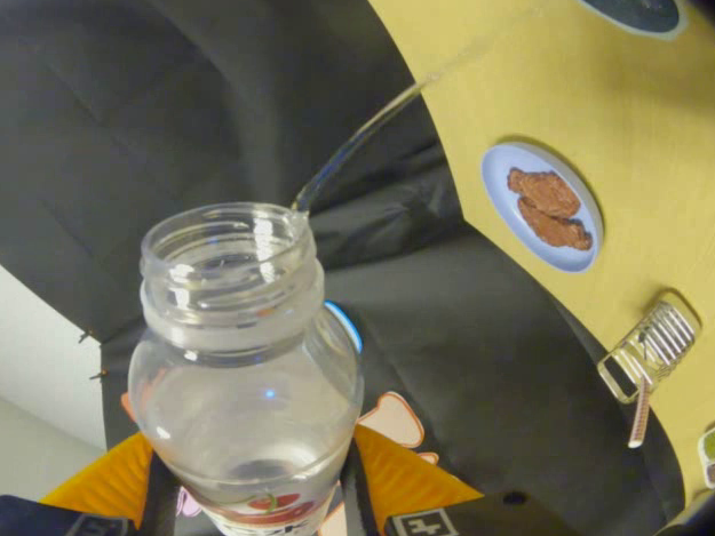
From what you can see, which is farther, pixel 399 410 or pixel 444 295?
pixel 444 295

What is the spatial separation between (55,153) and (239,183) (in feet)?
2.04

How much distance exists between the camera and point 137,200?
1033 millimetres

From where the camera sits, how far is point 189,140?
954 millimetres

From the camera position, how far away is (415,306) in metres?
0.76

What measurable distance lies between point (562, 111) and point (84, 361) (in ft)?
7.05

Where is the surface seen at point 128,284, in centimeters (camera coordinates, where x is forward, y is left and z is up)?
(122.2, 85.3, -6.7)

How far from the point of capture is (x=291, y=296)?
0.257ft

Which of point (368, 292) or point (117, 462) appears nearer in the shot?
point (117, 462)

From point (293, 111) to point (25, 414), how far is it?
287.6 centimetres

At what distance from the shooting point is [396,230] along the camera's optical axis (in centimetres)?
90.3

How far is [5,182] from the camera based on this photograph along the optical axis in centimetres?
81.6

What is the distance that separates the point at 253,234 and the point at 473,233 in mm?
767

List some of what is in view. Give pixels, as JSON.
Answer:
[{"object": "yellow table", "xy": [668, 138]}, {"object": "clear ribbed holder", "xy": [652, 348]}, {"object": "thin clear stream", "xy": [370, 127]}, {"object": "clear plastic bottle", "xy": [244, 391]}]

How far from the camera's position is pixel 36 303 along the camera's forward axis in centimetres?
123.2

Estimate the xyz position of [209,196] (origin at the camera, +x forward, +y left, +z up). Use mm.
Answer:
(1080, 449, 262)

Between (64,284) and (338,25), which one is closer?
(338,25)

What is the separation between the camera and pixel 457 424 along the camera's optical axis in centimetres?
59.3
